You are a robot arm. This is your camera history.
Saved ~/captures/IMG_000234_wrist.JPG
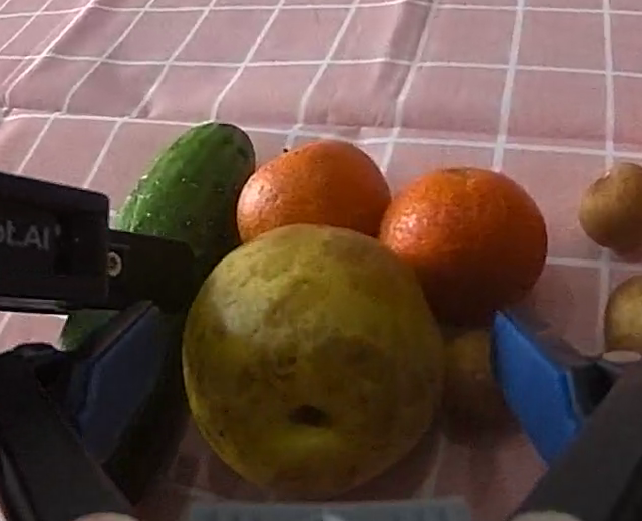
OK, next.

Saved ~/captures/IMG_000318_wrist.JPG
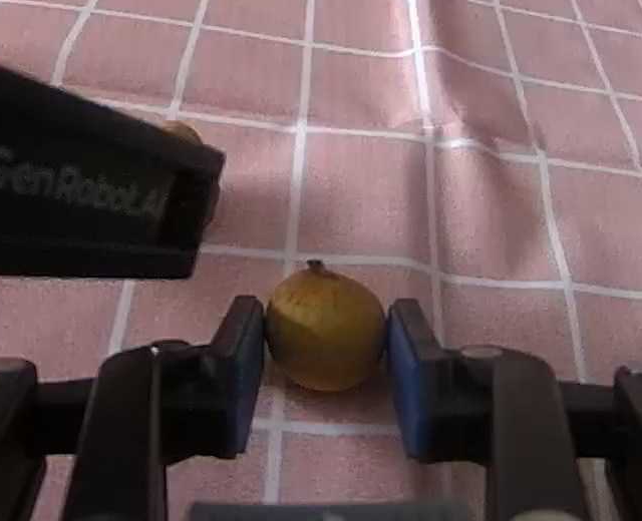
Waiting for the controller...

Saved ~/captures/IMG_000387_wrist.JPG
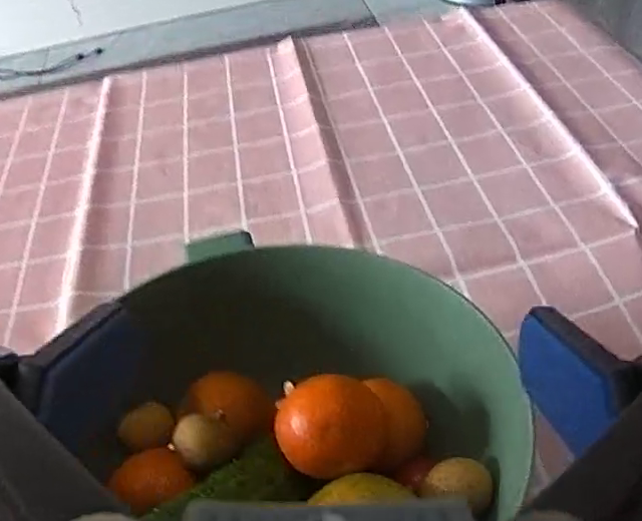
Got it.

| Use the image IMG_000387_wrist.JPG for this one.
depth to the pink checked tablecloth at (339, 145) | 53.9 centimeters. |
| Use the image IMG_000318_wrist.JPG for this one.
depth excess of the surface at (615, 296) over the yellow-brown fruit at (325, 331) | 6.4 centimeters. |
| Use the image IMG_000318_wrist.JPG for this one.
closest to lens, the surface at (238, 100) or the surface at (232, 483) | The surface at (232, 483). |
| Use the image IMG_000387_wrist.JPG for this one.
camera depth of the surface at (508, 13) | 66.9 centimeters. |
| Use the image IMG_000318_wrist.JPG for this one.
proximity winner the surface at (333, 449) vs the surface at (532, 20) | The surface at (333, 449). |
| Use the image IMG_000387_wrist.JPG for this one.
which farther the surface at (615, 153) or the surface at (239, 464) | The surface at (615, 153). |
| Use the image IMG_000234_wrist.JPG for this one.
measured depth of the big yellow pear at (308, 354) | 14.9 centimeters. |
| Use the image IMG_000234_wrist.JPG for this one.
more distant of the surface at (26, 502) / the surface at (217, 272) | The surface at (217, 272). |
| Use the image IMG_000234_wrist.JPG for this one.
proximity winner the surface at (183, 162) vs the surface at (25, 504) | The surface at (25, 504). |
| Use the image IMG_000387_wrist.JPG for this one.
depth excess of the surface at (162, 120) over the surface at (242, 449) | 29.3 centimeters. |
